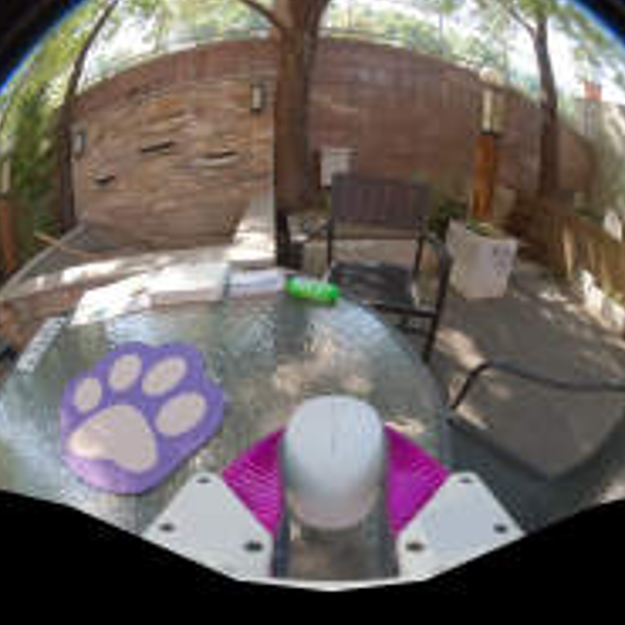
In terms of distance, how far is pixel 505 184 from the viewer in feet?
11.15

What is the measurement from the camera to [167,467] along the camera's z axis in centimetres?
25.5

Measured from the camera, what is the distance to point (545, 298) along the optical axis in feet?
7.35

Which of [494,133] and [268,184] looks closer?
[494,133]

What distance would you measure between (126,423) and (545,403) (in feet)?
5.92

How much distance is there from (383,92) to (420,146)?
0.85m

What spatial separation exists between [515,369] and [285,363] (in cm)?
54.0

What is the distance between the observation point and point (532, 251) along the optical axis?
3.16 metres

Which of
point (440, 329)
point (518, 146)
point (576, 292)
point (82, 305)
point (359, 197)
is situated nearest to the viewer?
point (82, 305)

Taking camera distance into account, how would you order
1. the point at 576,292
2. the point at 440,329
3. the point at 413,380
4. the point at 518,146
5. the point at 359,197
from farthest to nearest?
the point at 518,146
the point at 576,292
the point at 440,329
the point at 359,197
the point at 413,380

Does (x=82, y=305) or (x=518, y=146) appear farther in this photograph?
(x=518, y=146)

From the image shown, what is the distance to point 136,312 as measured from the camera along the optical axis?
51.2 centimetres

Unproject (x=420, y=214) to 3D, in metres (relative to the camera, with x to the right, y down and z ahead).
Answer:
(0.526, -0.490, 1.338)

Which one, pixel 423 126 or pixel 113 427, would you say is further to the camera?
pixel 423 126

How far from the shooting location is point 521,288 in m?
2.38

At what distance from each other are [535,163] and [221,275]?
499.7 centimetres

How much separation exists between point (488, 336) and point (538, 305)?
99.6cm

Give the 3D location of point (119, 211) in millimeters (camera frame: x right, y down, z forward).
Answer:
(-2318, -1223, 2810)

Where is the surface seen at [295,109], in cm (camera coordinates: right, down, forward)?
(-20.5, -204.5, 246.0)

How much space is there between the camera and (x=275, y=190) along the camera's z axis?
3.01 meters

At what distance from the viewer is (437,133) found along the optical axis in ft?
9.86

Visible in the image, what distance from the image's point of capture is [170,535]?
72mm

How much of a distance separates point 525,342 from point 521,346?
0.07 metres
